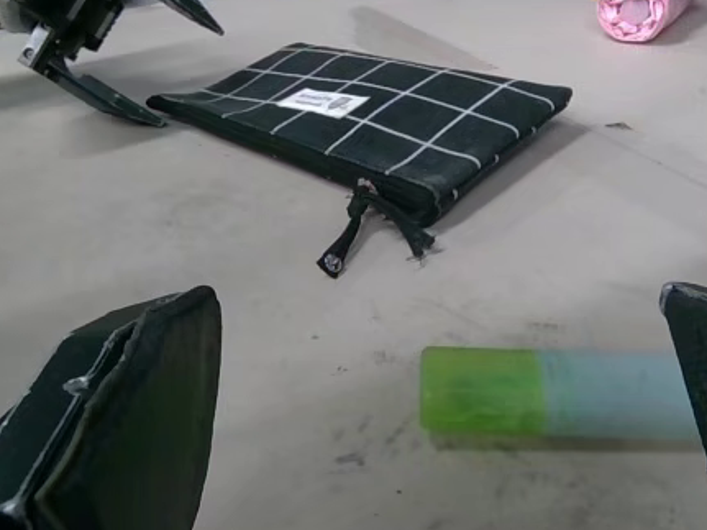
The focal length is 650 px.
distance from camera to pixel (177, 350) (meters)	0.081
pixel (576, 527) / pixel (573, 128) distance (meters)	0.241
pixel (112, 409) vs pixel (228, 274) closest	pixel (112, 409)
